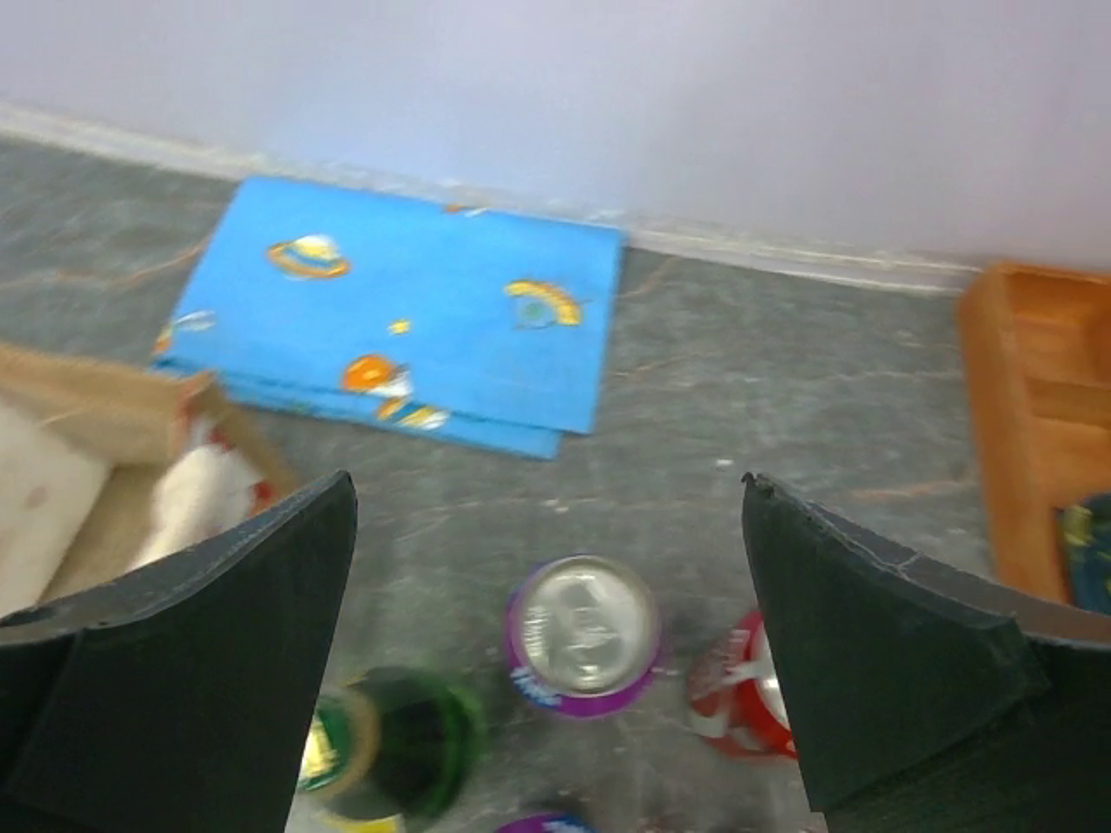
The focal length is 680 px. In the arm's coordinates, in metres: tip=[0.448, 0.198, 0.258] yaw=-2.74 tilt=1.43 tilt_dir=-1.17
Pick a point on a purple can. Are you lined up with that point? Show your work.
Purple can: pixel (584, 616)
Where the gripper would land if it went straight down: (541, 634)
Error right in the image ~ 0.016 m
Error up in the image ~ 0.007 m
Image right, in the arm's axes = (cos(yaw), sin(yaw)) = (cos(-2.74), sin(-2.74)) = (-0.920, -0.391)
Image up, in the arm's axes = (-sin(yaw), cos(yaw)) = (0.391, -0.920)
Move = error right * image right + error up * image up = 0.016 * (-0.920, -0.391) + 0.007 * (0.391, -0.920) = (-0.012, -0.013) m
Target = tip + move = (0.448, 0.198) + (-0.012, -0.013) = (0.436, 0.185) m
Distance to move = sqrt((-0.012)**2 + (-0.013)**2) = 0.018 m
Lined up (within 0.02 m)? 0.018 < 0.02, so yes
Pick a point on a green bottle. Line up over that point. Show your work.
Green bottle: pixel (394, 738)
Where the gripper would land if it went straight down: (541, 634)
Error right in the image ~ -0.051 m
Error up in the image ~ -0.037 m
Image right, in the arm's axes = (cos(yaw), sin(yaw)) = (cos(-2.74), sin(-2.74)) = (-0.920, -0.391)
Image up, in the arm's axes = (-sin(yaw), cos(yaw)) = (0.391, -0.920)
Move = error right * image right + error up * image up = -0.051 * (-0.920, -0.391) + (-0.037) * (0.391, -0.920) = (0.032, 0.054) m
Target = tip + move = (0.448, 0.198) + (0.032, 0.054) = (0.480, 0.252) m
Distance to move = sqrt(0.032**2 + 0.054**2) = 0.063 m
Lined up already (within 0.02 m)? 0.063 >= 0.02, so no
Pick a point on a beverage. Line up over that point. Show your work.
Beverage: pixel (735, 701)
Where the gripper would land if it went straight down: (541, 634)
Error right in the image ~ 0.077 m
Error up in the image ~ -0.022 m
Image right, in the arm's axes = (cos(yaw), sin(yaw)) = (cos(-2.74), sin(-2.74)) = (-0.920, -0.391)
Image up, in the arm's axes = (-sin(yaw), cos(yaw)) = (0.391, -0.920)
Move = error right * image right + error up * image up = 0.077 * (-0.920, -0.391) + (-0.022) * (0.391, -0.920) = (-0.079, -0.010) m
Target = tip + move = (0.448, 0.198) + (-0.079, -0.010) = (0.369, 0.188) m
Distance to move = sqrt((-0.079)**2 + (-0.010)**2) = 0.080 m
Lined up already (within 0.02 m)? 0.080 >= 0.02, so no
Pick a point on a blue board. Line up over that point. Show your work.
Blue board: pixel (372, 308)
Where the gripper would land if it went straight down: (541, 634)
Error right in the image ~ -0.114 m
Error up in the image ~ 0.235 m
Image right, in the arm's axes = (cos(yaw), sin(yaw)) = (cos(-2.74), sin(-2.74)) = (-0.920, -0.391)
Image up, in the arm's axes = (-sin(yaw), cos(yaw)) = (0.391, -0.920)
Move = error right * image right + error up * image up = -0.114 * (-0.920, -0.391) + 0.235 * (0.391, -0.920) = (0.197, -0.172) m
Target = tip + move = (0.448, 0.198) + (0.197, -0.172) = (0.645, 0.026) m
Distance to move = sqrt(0.197**2 + (-0.172)**2) = 0.262 m
Lined up already (within 0.02 m)? 0.262 >= 0.02, so no
